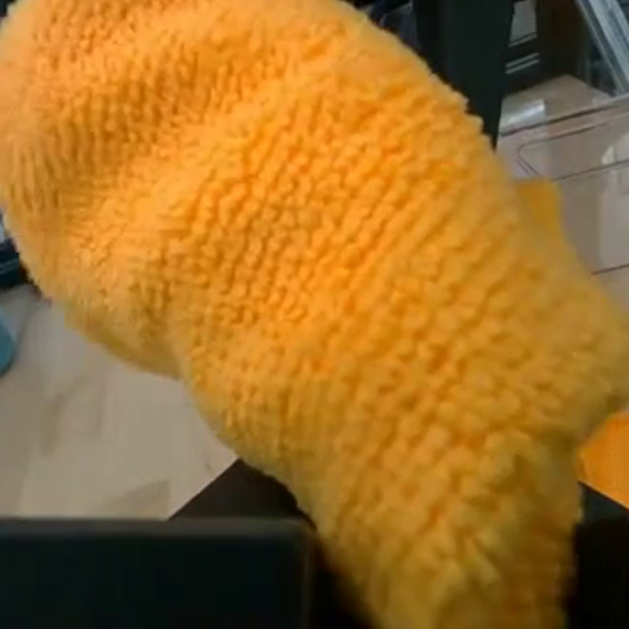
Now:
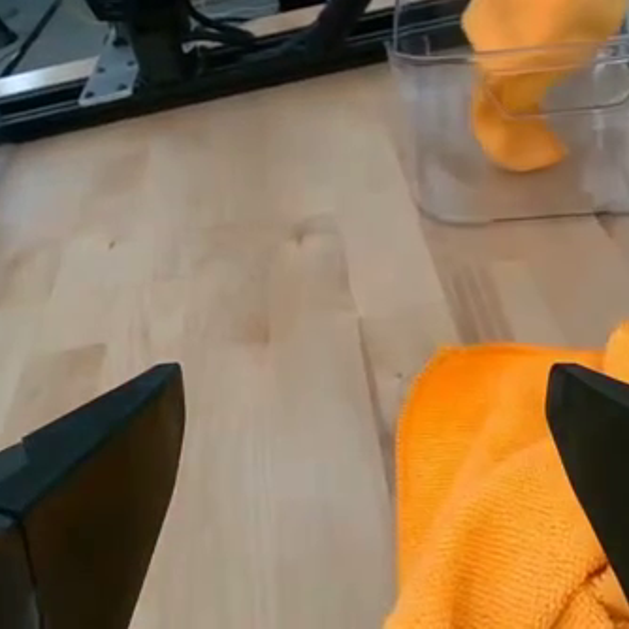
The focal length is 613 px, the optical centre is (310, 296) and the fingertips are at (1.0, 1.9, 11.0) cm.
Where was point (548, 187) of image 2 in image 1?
[591, 246]
